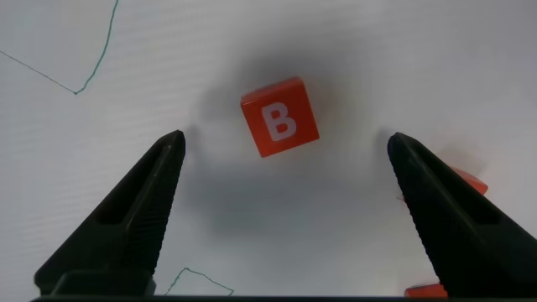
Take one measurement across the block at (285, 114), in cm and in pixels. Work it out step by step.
Real size ≈ 2.9 cm
Endpoints: (249, 127), (310, 107)
Size in pixels = √((310 - 249)² + (127 - 107)²) = 64 px
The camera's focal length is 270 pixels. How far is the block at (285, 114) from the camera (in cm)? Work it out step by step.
Depth = focal length × real size / size in pixels = 270 × 2.9 / 64 = 12.2 cm
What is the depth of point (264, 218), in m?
0.166
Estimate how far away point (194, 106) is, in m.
0.136
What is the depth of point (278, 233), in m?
0.171
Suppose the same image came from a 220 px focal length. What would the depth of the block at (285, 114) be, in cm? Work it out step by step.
Depth = focal length × real size / size in pixels = 220 × 2.9 / 64 = 10.0 cm
